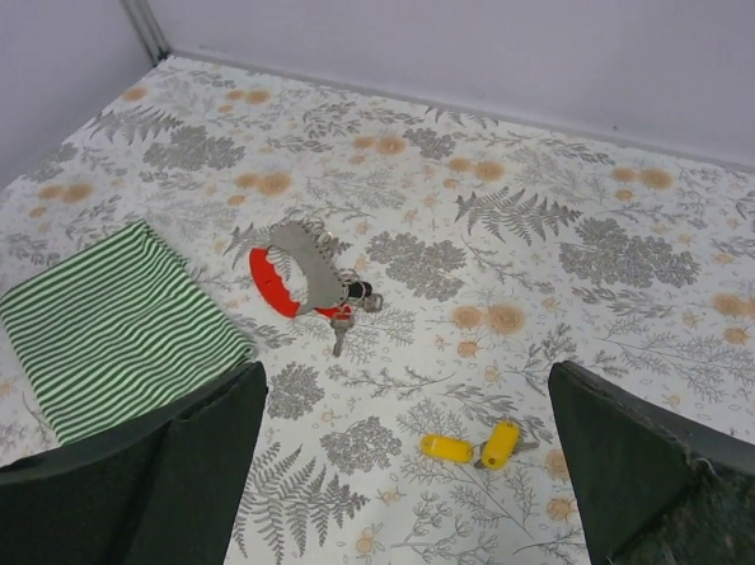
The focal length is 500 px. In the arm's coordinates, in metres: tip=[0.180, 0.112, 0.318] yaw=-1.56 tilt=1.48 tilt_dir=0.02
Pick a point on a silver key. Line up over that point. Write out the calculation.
Silver key: at (343, 320)
Spot straight below the gripper: (436, 550)
Gap right in the picture ≈ -0.095 m
Gap up in the picture ≈ 0.228 m
Picture right, in the arm's axes = (cos(yaw), sin(yaw)) = (cos(-1.56), sin(-1.56)) = (0.011, -1.000)
Picture up, in the arm's axes = (-sin(yaw), cos(yaw)) = (1.000, 0.011)
Move = gap right × picture right + gap up × picture up = -0.095 × (0.011, -1.000) + 0.228 × (1.000, 0.011) = (0.227, 0.098) m
Goal = tip + move = (0.180, 0.112) + (0.227, 0.098) = (0.407, 0.210) m
Length of the move = √(0.227² + 0.098²) = 0.247 m
Lined up already (within 0.02 m)? 0.247 ≥ 0.02, so no
